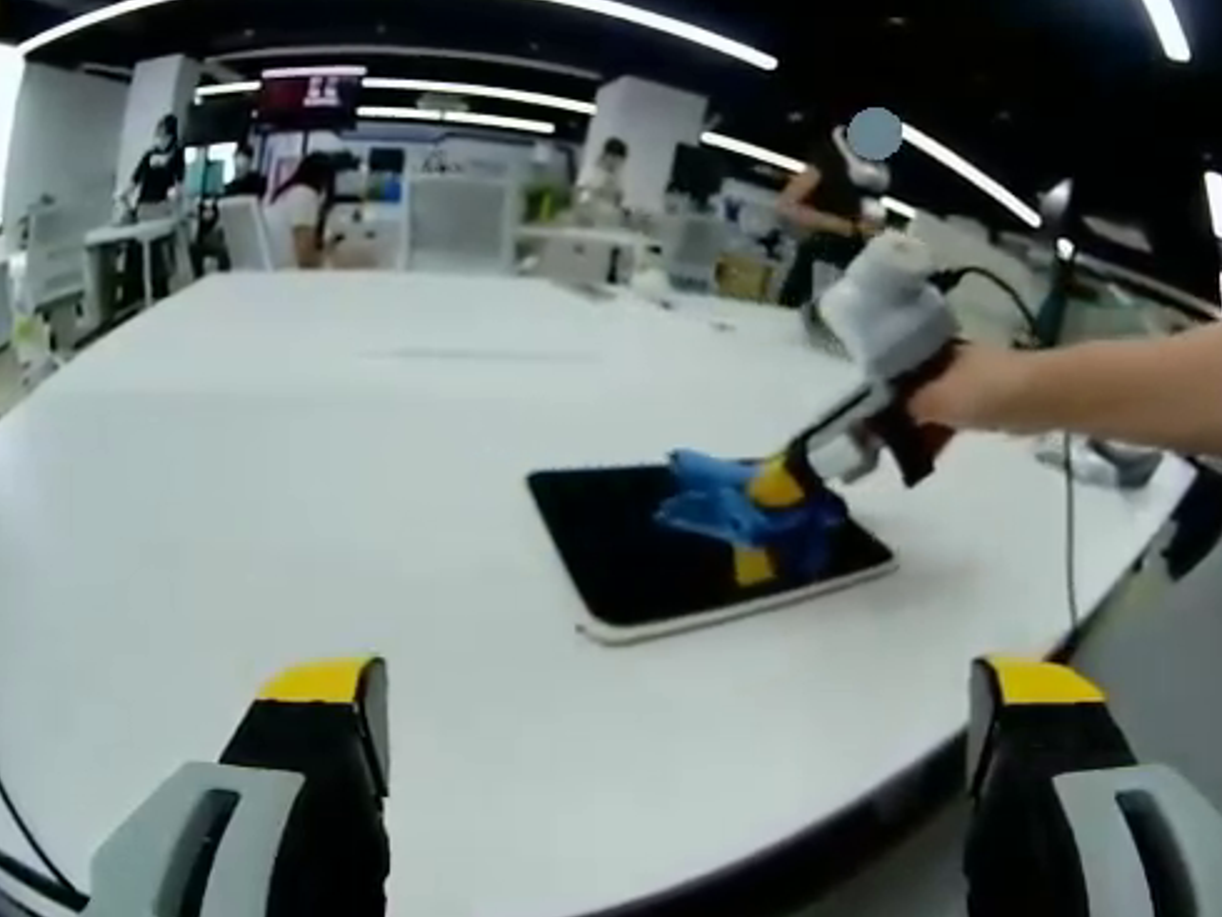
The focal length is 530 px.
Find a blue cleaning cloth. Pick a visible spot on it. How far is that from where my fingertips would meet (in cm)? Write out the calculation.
Where the fingertips would meet: pixel (654, 632), depth ≈ 12.4 cm
Blue cleaning cloth: pixel (710, 505), depth ≈ 37.1 cm
Ahead = object depth - fingertip depth = 37.1 - 12.4 = 24.7 cm
Right of the fingertips ≈ 3.5 cm
Down from the fingertips ≈ 0.5 cm
Total distance = sqrt(ahead^2 + right^2 + down^2) = sqrt(24.7^2 + 3.5^2 + 0.5^2) = 25.0 cm
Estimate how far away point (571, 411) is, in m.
0.507
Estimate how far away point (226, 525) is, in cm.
23.7
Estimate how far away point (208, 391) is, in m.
0.378
